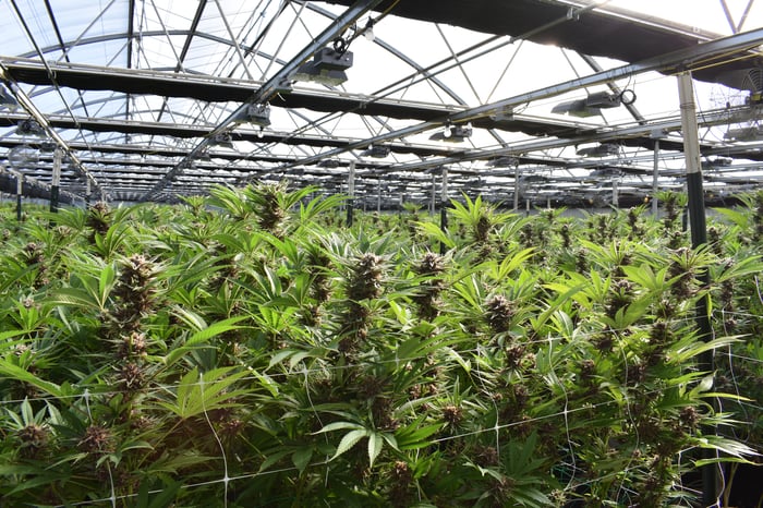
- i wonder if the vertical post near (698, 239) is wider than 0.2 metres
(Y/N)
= N
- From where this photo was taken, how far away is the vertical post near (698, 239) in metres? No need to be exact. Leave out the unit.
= 3.5
